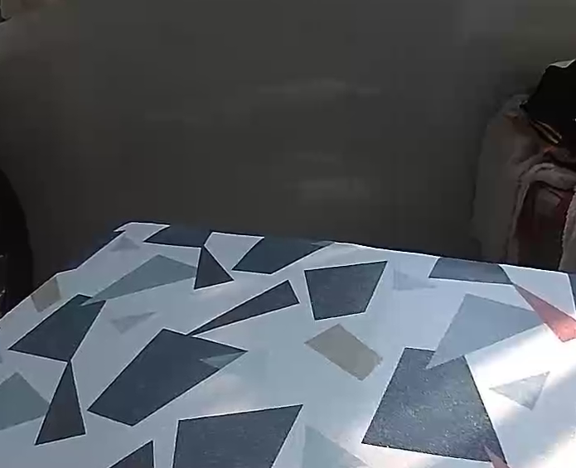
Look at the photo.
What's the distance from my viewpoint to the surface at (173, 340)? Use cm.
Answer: Maybe 55.0 cm.
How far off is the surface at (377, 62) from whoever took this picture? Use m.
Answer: The surface at (377, 62) sits about 1.259 m away.
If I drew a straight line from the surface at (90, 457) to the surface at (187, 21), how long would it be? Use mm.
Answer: Just about 1087 mm.
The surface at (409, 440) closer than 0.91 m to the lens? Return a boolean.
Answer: True
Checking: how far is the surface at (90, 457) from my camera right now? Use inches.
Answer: The depth is 15.4 in.
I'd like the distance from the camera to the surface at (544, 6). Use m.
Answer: 1.192 m.
